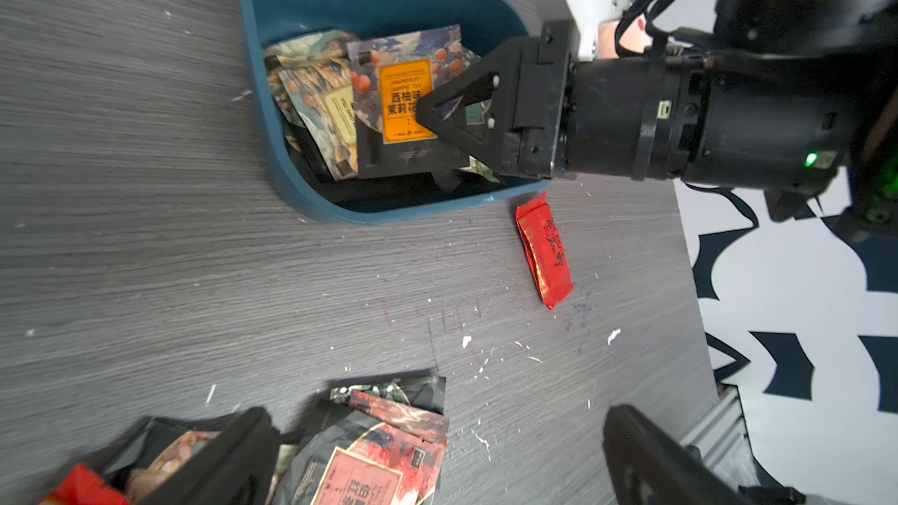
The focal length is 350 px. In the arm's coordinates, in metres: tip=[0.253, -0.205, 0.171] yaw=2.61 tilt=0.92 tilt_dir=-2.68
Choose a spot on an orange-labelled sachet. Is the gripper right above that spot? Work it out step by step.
Orange-labelled sachet: at (405, 101)
Going straight down, the gripper lands at: (283, 375)
Offset right in the picture ~ 0.045 m
Offset up in the picture ~ 0.162 m
Picture right, in the arm's axes = (cos(yaw), sin(yaw)) = (cos(2.61), sin(2.61)) = (-0.862, 0.507)
Picture up, in the arm's axes = (-sin(yaw), cos(yaw)) = (-0.507, -0.862)
Move = offset right * picture right + offset up * picture up = 0.045 * (-0.862, 0.507) + 0.162 * (-0.507, -0.862) = (-0.121, -0.117) m
Target = tip + move = (0.253, -0.205) + (-0.121, -0.117) = (0.132, -0.322) m
Length of the move = sqrt((-0.121)**2 + (-0.117)**2) = 0.168 m
Lined up (within 0.02 m)? 0.168 >= 0.02, so no
